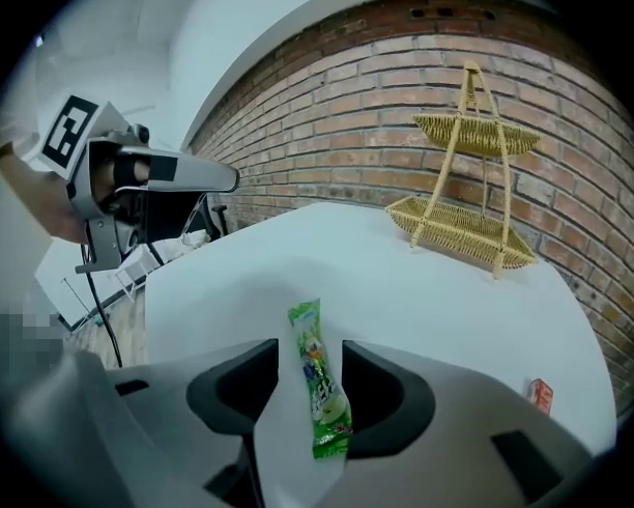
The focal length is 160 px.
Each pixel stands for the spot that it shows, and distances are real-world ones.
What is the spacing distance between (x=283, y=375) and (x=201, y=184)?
0.163m

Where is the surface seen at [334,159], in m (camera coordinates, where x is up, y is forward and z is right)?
(0.332, 0.508, 0.061)

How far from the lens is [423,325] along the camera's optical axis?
0.126 m

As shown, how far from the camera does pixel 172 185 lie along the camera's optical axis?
0.090m

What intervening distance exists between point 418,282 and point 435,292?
2.5 centimetres

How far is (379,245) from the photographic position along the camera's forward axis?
0.888 feet

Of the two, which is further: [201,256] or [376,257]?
[201,256]

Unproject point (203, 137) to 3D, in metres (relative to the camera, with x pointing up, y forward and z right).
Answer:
(1.083, 1.062, -1.012)

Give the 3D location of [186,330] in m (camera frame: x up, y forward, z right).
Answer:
(-0.079, 0.126, -0.138)

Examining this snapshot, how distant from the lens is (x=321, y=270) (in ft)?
0.700

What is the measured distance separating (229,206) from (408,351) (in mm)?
1483

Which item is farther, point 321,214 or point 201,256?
point 321,214

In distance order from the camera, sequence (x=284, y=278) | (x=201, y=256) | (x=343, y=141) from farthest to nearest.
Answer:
(x=343, y=141) > (x=201, y=256) > (x=284, y=278)

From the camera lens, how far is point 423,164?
35.2 cm

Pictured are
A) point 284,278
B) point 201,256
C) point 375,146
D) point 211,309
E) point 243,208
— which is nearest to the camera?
point 211,309

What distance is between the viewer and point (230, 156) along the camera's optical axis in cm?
90.8

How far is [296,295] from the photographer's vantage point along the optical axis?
171 millimetres

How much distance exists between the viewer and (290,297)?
17.1 centimetres

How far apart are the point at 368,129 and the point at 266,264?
48.3 centimetres

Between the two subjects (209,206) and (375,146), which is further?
(209,206)

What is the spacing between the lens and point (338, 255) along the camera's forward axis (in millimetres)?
245
